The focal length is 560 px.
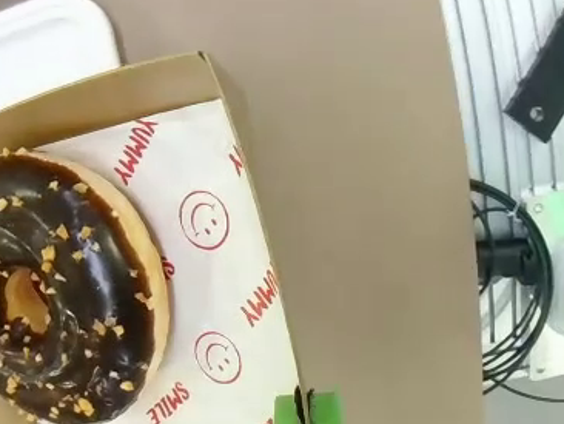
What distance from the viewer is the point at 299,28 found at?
0.415 m

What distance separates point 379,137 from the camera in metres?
0.437

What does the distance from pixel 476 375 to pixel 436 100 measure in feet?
0.832

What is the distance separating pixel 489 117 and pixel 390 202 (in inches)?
8.38

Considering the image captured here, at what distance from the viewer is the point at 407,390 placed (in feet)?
1.607

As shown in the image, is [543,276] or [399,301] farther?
[543,276]

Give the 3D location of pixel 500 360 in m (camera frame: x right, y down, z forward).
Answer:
(0.263, 0.172, 0.620)

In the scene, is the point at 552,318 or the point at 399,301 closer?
the point at 399,301

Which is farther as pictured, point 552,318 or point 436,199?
point 552,318

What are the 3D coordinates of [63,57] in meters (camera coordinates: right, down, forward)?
(-0.169, -0.124, 0.407)

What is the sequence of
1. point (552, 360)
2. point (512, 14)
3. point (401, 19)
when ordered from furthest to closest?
point (552, 360) > point (512, 14) > point (401, 19)

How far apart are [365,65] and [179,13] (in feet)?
0.488

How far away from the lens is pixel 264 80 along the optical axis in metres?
0.424

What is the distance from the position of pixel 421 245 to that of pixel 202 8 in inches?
10.22

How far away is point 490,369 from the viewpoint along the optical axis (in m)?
0.617

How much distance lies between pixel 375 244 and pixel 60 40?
301 millimetres

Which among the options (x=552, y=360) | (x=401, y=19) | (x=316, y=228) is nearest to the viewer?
(x=401, y=19)

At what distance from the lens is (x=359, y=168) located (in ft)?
1.451

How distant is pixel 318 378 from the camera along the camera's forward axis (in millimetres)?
485

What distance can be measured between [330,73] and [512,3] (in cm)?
27.7

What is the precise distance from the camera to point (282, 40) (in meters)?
0.417

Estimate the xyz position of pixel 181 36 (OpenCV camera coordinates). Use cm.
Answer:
(-7.6, -13.7, 41.4)

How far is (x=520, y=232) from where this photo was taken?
1.957 ft
